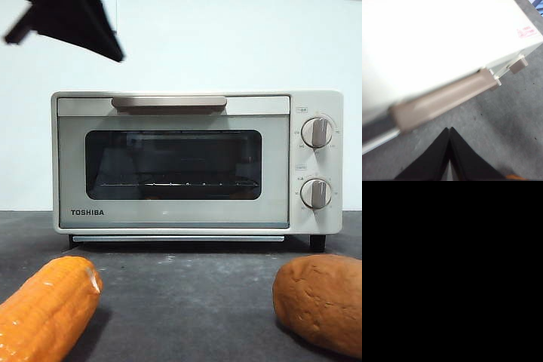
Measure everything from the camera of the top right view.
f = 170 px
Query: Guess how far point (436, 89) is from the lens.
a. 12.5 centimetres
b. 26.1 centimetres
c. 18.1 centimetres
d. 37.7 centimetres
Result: c
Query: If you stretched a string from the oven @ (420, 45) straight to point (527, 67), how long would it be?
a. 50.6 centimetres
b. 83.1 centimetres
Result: a
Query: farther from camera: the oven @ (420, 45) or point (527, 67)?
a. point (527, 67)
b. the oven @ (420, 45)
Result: a
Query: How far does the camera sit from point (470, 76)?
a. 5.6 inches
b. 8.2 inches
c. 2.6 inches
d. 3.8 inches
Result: b
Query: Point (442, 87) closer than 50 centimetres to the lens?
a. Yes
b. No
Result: a
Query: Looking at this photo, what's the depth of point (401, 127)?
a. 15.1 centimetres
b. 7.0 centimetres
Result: a
